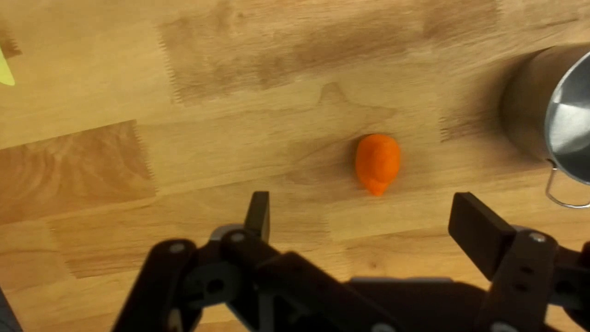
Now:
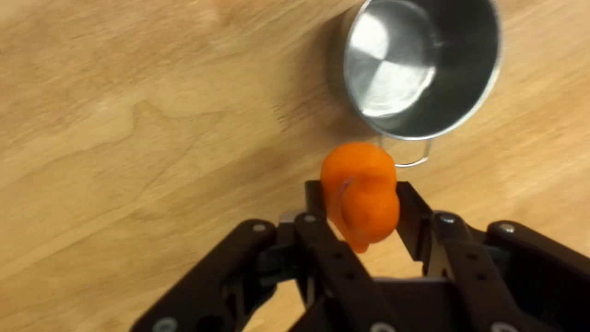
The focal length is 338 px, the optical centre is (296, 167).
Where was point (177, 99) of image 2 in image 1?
[361, 89]
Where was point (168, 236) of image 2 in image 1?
[307, 201]
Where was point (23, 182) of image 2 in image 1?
[217, 122]
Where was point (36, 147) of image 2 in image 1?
[238, 98]
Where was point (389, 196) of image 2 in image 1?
moved
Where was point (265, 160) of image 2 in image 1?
[415, 161]
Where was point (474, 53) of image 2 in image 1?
out of view
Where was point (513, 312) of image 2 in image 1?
on the gripper
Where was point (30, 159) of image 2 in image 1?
[230, 106]
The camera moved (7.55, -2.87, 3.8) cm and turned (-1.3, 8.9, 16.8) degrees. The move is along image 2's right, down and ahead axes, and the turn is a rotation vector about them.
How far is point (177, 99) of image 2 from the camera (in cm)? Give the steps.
In image 1: (361, 89)
Lens distortion: small
With the camera's turn undone = (361, 89) rotated by (1.3, -8.9, -16.8) degrees = (283, 74)
Shift in x = 283 - 177 = 106 px
Pixels from centre = 283 - 296 = -13 px
Depth = (focal length * move right - pixels from centre * move ahead) / shift = (338 * 7.55 - (-13) * 3.8) / 106 = (2551.9 - (-49.4)) / 106 = 2601.3 / 106 = 24.5 cm
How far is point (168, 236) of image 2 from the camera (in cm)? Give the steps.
In image 1: (307, 201)
Lens distortion: small
With the camera's turn undone = (307, 201) rotated by (1.3, -8.9, -16.8) degrees = (263, 197)
Shift in x = 263 - 168 = 95 px
Pixels from centre = 263 - 296 = -33 px
Depth = (focal length * move right - pixels from centre * move ahead) / shift = (338 * 7.55 - (-33) * 3.8) / 95 = (2551.9 - (-125.4)) / 95 = 2677.3 / 95 = 28.2 cm
